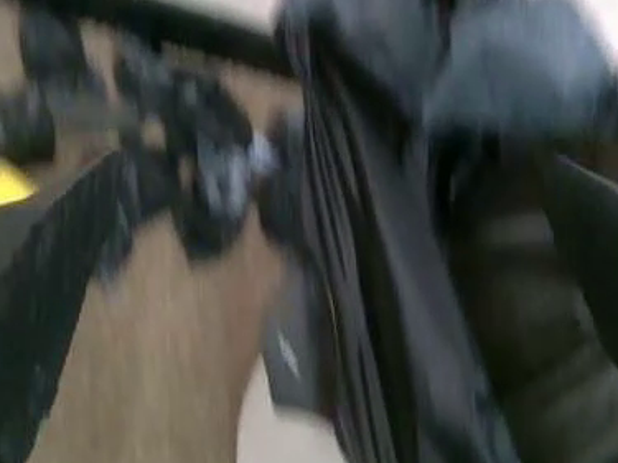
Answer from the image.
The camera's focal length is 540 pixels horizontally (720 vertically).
how far away is the point at <239, 109> from the camera in this shot
A) 14.7 in
B) 21.8 in
C) 32.3 in
B
Is the point at <163, 439> out past 7 in from the camera?
A) Yes
B) No
A
From where the camera sits, does the point at <60, 424> lie nearer than the point at <65, 37>?
A) Yes
B) No
A
Give me the depth of the point at <132, 241>.
A) 35.5 in
B) 18.5 in
C) 9.6 in
D) 68.3 in
B
How far does the camera sit from the point at <121, 430>?
A) 8.9 in
B) 17.0 in
B
